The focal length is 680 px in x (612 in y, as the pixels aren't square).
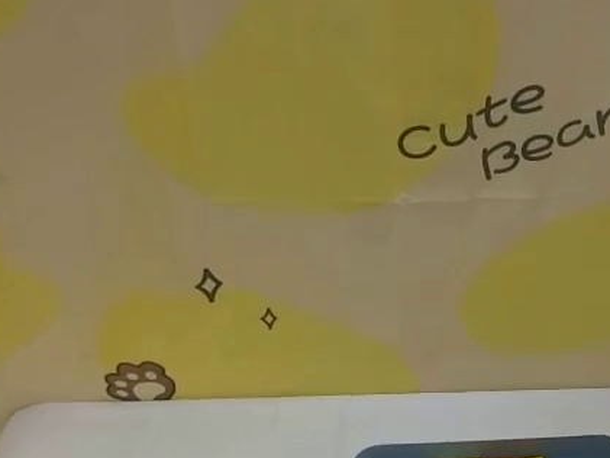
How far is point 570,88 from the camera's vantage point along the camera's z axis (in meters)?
0.545

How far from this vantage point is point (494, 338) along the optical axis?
68.9 cm

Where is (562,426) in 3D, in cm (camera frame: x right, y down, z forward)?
(26.3, 22.6, 65.7)

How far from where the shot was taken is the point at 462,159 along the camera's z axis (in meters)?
0.587

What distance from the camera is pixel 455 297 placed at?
26.36 inches

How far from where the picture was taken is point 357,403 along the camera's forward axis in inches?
29.77

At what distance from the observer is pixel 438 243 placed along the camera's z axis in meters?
0.641

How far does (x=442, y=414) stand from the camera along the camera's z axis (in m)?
0.707

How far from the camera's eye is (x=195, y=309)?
28.27 inches

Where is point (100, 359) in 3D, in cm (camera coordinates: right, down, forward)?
(-21.7, 15.9, 79.0)

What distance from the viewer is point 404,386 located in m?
0.753
